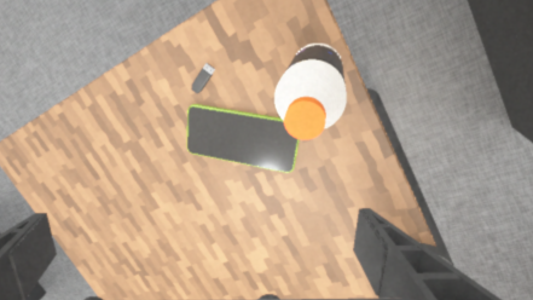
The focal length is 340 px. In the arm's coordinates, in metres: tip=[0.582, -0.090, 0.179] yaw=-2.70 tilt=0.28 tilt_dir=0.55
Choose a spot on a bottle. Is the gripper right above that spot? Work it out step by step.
Bottle: at (312, 85)
Spot straight below the gripper: (280, 90)
Gap right in the picture ~ 0.028 m
Gap up in the picture ~ 0.010 m
Picture right, in the arm's axes = (cos(yaw), sin(yaw)) = (cos(-2.70), sin(-2.70)) = (-0.904, -0.427)
Picture up, in the arm's axes = (-sin(yaw), cos(yaw)) = (0.427, -0.904)
Move = gap right * picture right + gap up * picture up = 0.028 * (-0.904, -0.427) + 0.010 * (0.427, -0.904) = (-0.021, -0.021) m
Target = tip + move = (0.582, -0.090) + (-0.021, -0.021) = (0.561, -0.111) m
Length of the move = sqrt((-0.021)**2 + (-0.021)**2) = 0.030 m
Lined up (within 0.02 m)? 0.030 >= 0.02, so no
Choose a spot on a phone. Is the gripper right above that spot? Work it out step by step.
Phone: at (241, 138)
Spot straight below the gripper: (280, 90)
Gap right in the picture ~ -0.068 m
Gap up in the picture ~ -0.106 m
Picture right, in the arm's axes = (cos(yaw), sin(yaw)) = (cos(-2.70), sin(-2.70)) = (-0.904, -0.427)
Picture up, in the arm's axes = (-sin(yaw), cos(yaw)) = (0.427, -0.904)
Move = gap right * picture right + gap up * picture up = -0.068 * (-0.904, -0.427) + (-0.106) * (0.427, -0.904) = (0.016, 0.125) m
Target = tip + move = (0.582, -0.090) + (0.016, 0.125) = (0.598, 0.035) m
Length of the move = sqrt(0.016**2 + 0.125**2) = 0.126 m
Lined up (within 0.02 m)? 0.126 >= 0.02, so no
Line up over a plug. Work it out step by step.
Plug: at (202, 78)
Spot straight below the gripper: (280, 90)
Gap right in the picture ~ -0.120 m
Gap up in the picture ~ -0.024 m, ignoring height (the point only appears above the landing spot because of the viewpoint)
Picture right, in the arm's axes = (cos(yaw), sin(yaw)) = (cos(-2.70), sin(-2.70)) = (-0.904, -0.427)
Picture up, in the arm's axes = (-sin(yaw), cos(yaw)) = (0.427, -0.904)
Move = gap right * picture right + gap up * picture up = -0.120 * (-0.904, -0.427) + (-0.024) * (0.427, -0.904) = (0.098, 0.073) m
Target = tip + move = (0.582, -0.090) + (0.098, 0.073) = (0.680, -0.017) m
Length of the move = sqrt(0.098**2 + 0.073**2) = 0.122 m
Lined up already (within 0.02 m)? 0.122 >= 0.02, so no
